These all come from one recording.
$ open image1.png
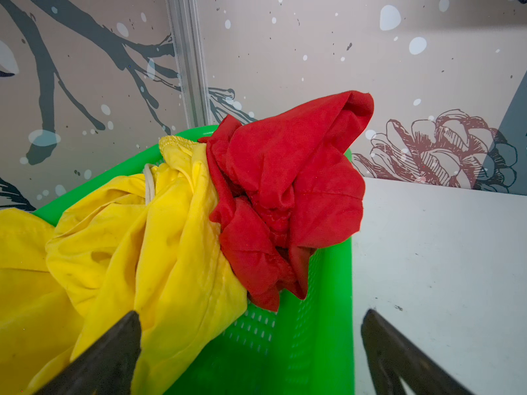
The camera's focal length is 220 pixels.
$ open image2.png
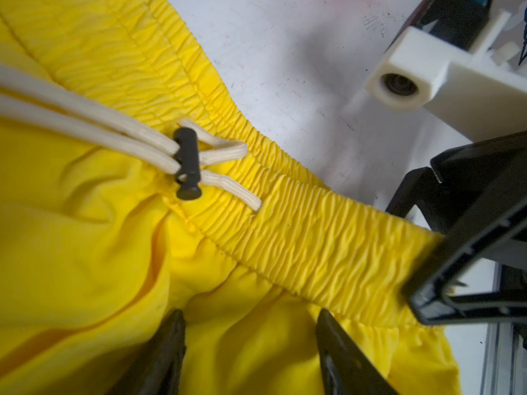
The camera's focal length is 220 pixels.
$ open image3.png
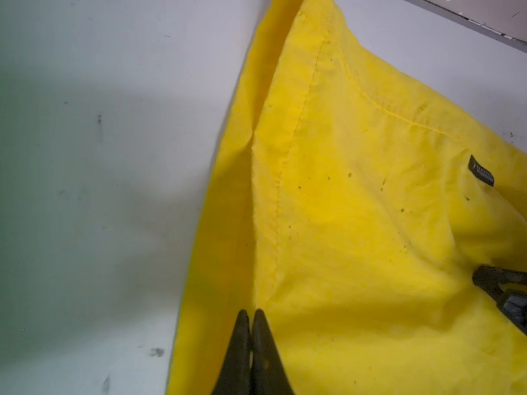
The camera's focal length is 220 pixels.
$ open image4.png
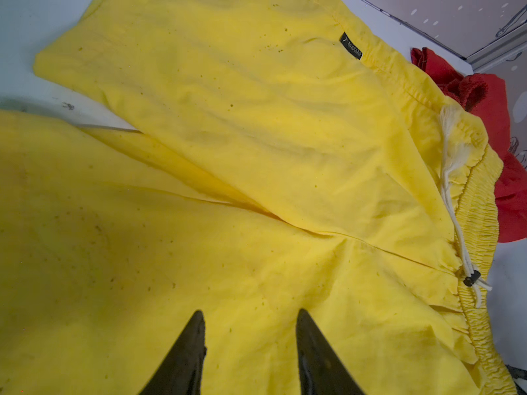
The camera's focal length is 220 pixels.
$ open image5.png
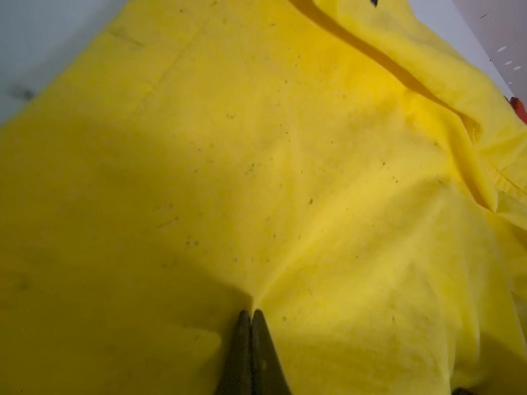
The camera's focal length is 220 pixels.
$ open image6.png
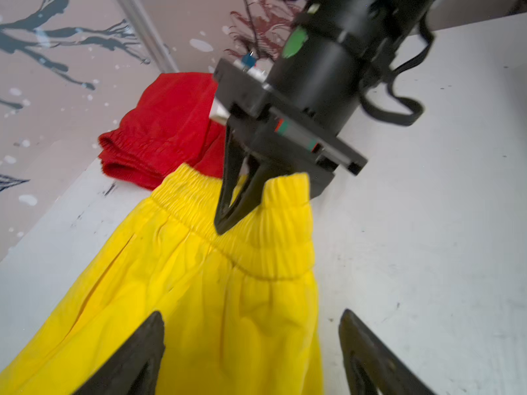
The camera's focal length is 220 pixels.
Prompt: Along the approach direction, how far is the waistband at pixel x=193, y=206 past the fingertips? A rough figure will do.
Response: 0.15 m

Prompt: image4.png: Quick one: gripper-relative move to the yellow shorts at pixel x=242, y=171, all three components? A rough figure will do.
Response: Left: 0.00 m / up: 0.02 m / forward: 0.11 m

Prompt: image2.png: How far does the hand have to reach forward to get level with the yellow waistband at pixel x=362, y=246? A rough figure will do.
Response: 0.02 m

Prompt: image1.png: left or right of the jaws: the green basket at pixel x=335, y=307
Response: Right

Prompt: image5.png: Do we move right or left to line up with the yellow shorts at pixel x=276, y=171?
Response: Right

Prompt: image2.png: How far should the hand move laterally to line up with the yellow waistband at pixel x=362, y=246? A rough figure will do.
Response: Right: 0.05 m

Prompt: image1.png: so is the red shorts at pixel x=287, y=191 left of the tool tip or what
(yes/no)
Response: No

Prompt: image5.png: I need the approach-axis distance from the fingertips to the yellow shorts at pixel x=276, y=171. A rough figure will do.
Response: 0.03 m

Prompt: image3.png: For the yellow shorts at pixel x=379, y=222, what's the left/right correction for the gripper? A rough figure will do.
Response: Right: 0.09 m

